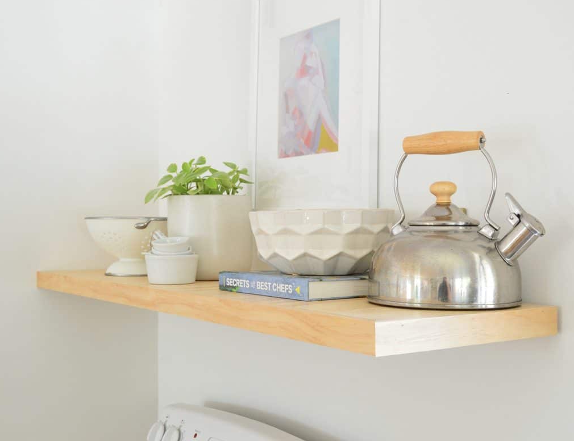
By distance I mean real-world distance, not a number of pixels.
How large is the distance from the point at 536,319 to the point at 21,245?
1.09 m

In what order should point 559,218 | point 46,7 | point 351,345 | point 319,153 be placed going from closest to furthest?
point 351,345, point 559,218, point 319,153, point 46,7

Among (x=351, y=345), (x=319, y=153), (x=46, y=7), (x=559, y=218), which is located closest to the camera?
(x=351, y=345)

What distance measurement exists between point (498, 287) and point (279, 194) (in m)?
0.62

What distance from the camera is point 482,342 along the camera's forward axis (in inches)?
29.5

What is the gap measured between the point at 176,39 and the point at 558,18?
1011 mm

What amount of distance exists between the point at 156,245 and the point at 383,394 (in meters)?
0.47

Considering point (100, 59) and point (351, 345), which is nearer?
point (351, 345)

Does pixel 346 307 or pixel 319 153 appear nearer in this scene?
pixel 346 307

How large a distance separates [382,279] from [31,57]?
1033 mm

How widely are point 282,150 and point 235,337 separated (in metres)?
0.43

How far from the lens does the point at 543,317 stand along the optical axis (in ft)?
2.65

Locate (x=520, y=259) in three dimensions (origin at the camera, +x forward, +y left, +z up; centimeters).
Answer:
(88, -32, -5)

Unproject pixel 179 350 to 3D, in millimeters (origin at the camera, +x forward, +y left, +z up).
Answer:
(1570, 268, -325)

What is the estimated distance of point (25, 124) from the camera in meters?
1.41

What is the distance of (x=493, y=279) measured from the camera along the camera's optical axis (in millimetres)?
769

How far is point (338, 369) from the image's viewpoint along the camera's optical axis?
1.14 m

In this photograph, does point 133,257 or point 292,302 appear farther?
point 133,257

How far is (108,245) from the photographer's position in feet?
4.34

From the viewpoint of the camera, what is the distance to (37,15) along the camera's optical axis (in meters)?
1.44

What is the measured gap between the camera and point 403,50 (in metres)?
1.04

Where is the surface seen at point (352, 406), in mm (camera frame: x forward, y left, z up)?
(1111, -115, -328)

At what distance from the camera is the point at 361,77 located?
1107mm
